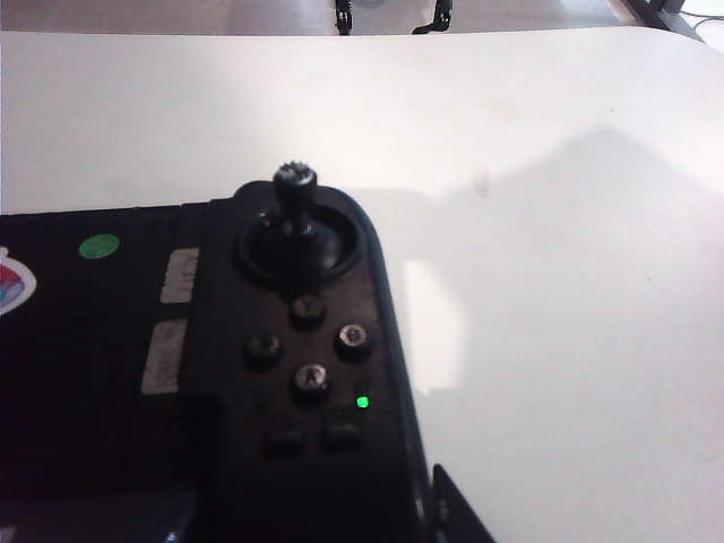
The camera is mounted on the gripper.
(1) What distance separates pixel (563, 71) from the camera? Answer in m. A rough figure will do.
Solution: It's roughly 0.26 m from the lens.
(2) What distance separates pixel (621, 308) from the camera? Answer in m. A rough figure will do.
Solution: It's roughly 0.17 m from the lens.
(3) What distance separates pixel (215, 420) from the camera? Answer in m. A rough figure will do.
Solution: It's roughly 0.09 m from the lens.
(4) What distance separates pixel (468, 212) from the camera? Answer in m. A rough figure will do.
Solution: It's roughly 0.19 m from the lens.
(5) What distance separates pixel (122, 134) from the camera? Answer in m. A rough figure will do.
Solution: It's roughly 0.21 m from the lens.
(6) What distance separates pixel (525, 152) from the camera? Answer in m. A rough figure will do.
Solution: It's roughly 0.22 m from the lens.
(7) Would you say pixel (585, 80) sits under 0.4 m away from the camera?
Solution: Yep
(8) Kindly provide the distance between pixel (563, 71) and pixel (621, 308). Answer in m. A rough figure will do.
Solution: About 0.14 m, straight-line.
